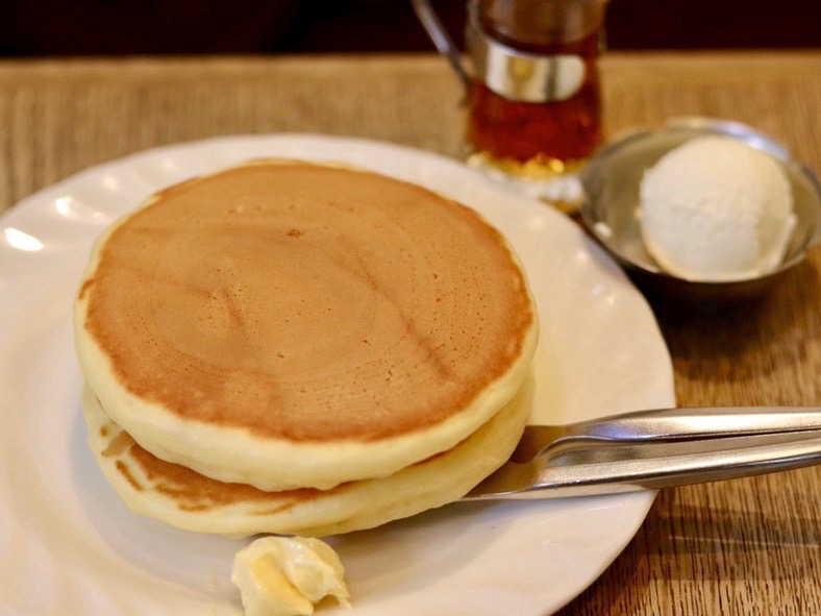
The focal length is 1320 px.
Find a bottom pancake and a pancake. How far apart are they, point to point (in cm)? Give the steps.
Bottom pancake: pixel (298, 504), depth ≈ 36.5 cm
Pancake: pixel (303, 323), depth ≈ 38.5 cm
Difference across the image ≈ 5.0 cm
Depth difference = 38.5 - 36.5 = 2.0 cm
Straight-line distance = √(difference across the image² + depth difference²) = √(5.0² + 2.0²) = 5.4 cm
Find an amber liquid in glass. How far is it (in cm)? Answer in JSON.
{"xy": [539, 121], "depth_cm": 50.2}
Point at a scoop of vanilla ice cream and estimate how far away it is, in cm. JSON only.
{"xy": [716, 211], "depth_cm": 45.7}
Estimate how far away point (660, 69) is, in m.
0.60
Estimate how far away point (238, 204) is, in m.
0.43
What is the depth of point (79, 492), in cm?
39.0
